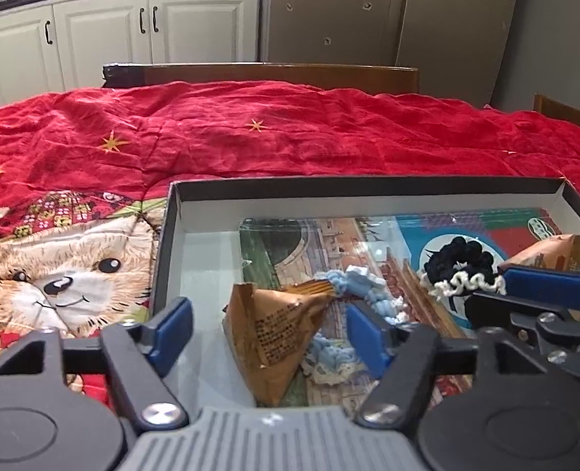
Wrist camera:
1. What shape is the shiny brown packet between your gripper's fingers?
It's roughly triangular, narrowing to a point at the bottom.
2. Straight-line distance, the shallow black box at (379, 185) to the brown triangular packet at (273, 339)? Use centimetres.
14
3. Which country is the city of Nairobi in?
Kenya
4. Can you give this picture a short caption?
A gripper reaches over a black-rimmed tray holding a shiny brown packet and scrunchies, on a table with a festive red cover.
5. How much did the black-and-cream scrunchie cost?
I can't tell its price from a photo.
